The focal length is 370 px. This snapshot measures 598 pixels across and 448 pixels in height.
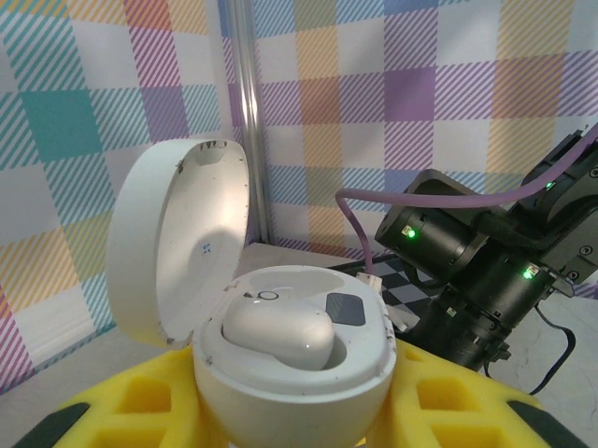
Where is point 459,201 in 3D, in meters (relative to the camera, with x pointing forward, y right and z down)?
(0.235, 0.107, -0.016)

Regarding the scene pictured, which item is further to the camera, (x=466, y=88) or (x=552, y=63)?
(x=466, y=88)

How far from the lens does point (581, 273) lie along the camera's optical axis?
0.228m

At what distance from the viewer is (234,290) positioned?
83 millimetres

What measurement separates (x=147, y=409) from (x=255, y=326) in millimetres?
27

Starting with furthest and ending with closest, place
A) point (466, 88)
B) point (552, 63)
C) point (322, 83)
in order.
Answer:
1. point (322, 83)
2. point (466, 88)
3. point (552, 63)

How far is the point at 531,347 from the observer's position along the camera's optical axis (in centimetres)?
44.2

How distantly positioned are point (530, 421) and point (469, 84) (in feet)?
2.116

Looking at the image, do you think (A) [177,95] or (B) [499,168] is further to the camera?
(A) [177,95]

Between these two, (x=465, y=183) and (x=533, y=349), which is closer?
(x=533, y=349)

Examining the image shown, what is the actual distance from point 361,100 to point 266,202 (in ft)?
1.041

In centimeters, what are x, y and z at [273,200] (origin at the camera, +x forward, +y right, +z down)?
(87.0, -4.8, -5.9)

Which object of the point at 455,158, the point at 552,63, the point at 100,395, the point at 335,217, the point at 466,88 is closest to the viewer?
the point at 100,395

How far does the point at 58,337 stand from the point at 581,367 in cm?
66.1

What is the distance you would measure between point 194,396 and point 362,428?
0.095 feet

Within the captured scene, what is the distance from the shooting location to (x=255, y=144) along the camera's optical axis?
81.5 cm

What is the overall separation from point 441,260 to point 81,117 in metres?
0.508

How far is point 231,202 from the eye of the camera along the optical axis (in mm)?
96

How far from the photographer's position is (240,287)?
0.280 ft

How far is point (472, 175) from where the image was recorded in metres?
0.632

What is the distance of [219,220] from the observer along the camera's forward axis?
0.093 m

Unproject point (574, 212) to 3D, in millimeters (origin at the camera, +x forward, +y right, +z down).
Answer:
(223, 172, -8)

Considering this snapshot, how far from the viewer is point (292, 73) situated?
741 mm
